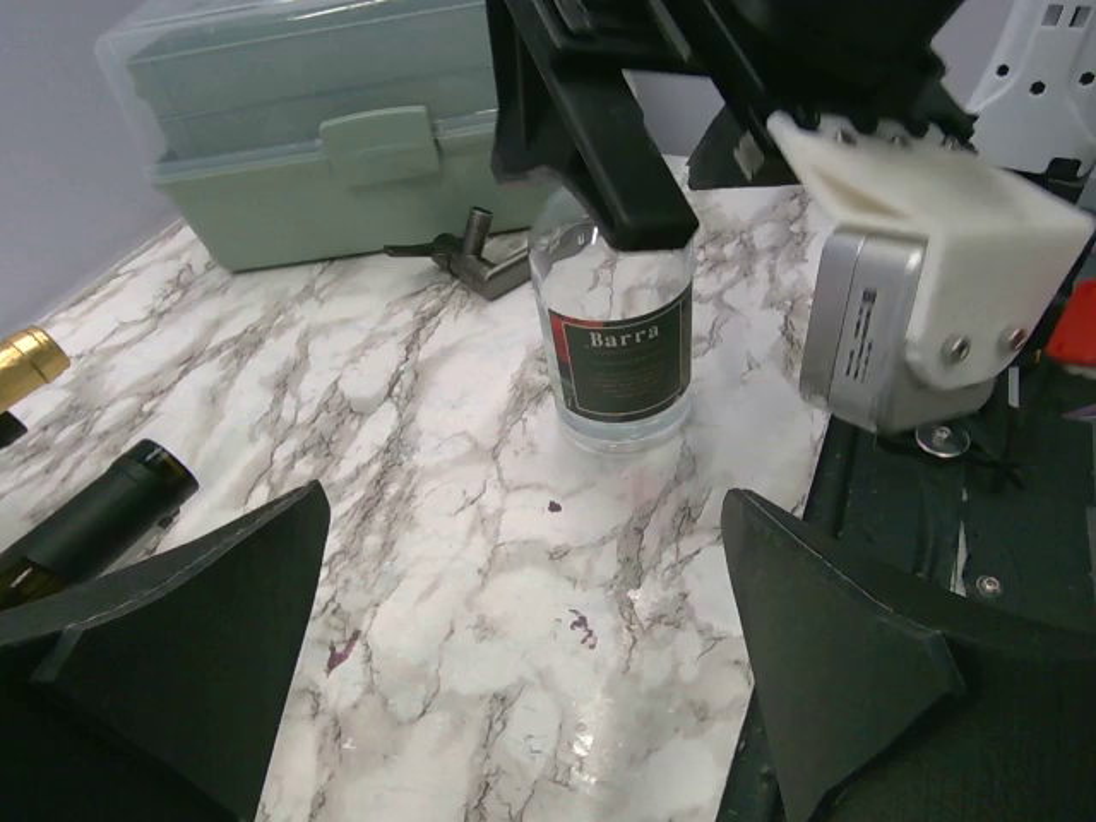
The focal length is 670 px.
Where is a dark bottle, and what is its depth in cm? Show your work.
Position in the image: (146, 483)
Endpoints: (65, 504), (112, 561)
Size in the image = √((112 - 65)² + (561 - 504)²) = 74 px
True size ≈ 2.7 cm
Distance = focal length × true size / size in the image = 670 × 2.7 / 74 = 24.4 cm
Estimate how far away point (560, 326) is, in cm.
37.3
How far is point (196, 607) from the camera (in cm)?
9.5
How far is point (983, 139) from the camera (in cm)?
34.2
